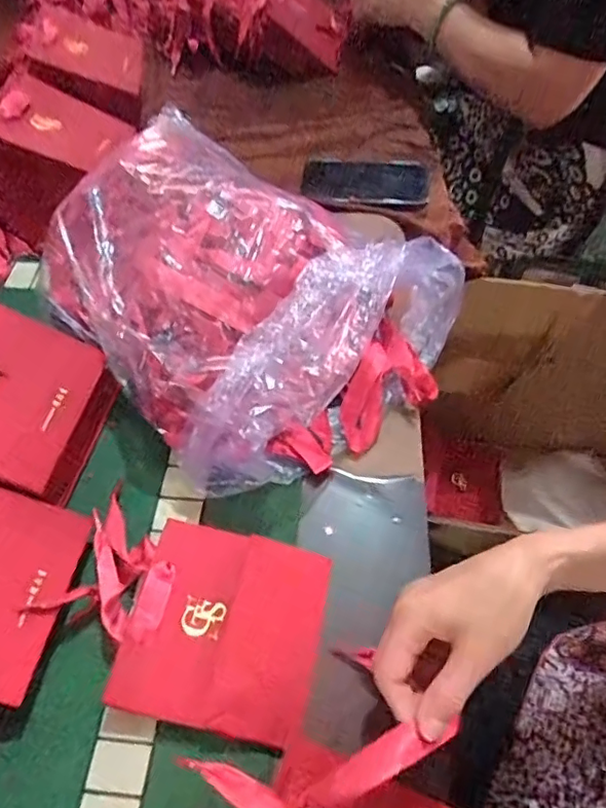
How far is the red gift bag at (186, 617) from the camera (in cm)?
44.4
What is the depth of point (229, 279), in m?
0.493
